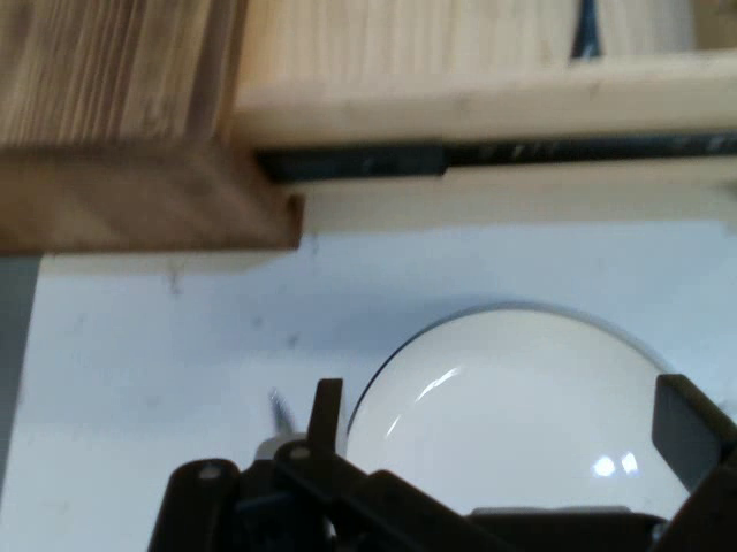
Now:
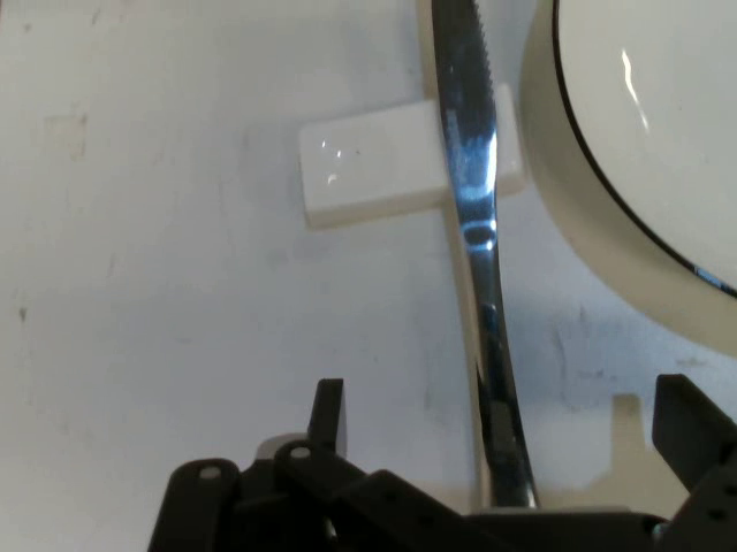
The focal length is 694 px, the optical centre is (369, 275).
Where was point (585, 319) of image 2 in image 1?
out of view
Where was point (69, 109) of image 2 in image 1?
[47, 512]
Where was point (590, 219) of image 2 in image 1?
out of view
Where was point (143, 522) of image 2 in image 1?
out of view
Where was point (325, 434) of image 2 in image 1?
on the gripper
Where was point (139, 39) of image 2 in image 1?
[96, 461]
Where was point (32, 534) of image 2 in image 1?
out of view
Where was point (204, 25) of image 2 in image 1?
[139, 452]
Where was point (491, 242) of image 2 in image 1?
out of view
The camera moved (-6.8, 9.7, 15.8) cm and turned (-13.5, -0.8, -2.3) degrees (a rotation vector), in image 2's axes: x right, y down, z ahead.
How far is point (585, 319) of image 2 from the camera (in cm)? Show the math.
Same point in image 1: out of view, so can't triangulate
Estimated depth ≈ 22.5 cm
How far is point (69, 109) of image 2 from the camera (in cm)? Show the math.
Same point in image 1: (47, 512)
Lens distortion: small
With the camera's turn undone = (47, 512) rotated by (13.5, 0.8, 2.3) degrees = (68, 327)
Parallax in y = 327 − 109 = 218 px
Pixels from centre = 327 − 275 = 52 px
Depth = (focal length × move down − pixels from centre × move ahead) ÷ parallax = (694 × 9.7 − 52 × 15.8) ÷ 218 = (6731.8 − 821.6) ÷ 218 = 5910.2 ÷ 218 = 27.1 cm
